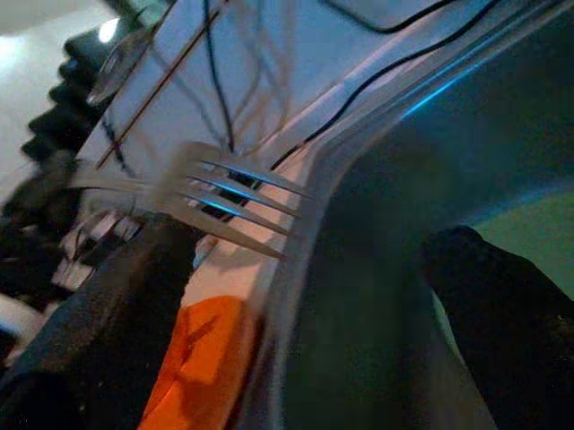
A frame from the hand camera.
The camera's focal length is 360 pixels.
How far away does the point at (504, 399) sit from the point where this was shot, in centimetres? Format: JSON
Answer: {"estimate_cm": 7.0}
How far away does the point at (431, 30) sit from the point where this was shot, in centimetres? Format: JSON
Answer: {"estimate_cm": 37.6}
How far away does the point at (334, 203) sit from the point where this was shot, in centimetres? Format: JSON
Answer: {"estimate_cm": 34.6}
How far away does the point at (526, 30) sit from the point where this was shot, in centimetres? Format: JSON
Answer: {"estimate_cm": 28.6}
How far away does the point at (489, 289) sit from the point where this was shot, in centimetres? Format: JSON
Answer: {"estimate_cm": 7.5}
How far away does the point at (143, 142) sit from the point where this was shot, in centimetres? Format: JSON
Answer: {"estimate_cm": 57.8}
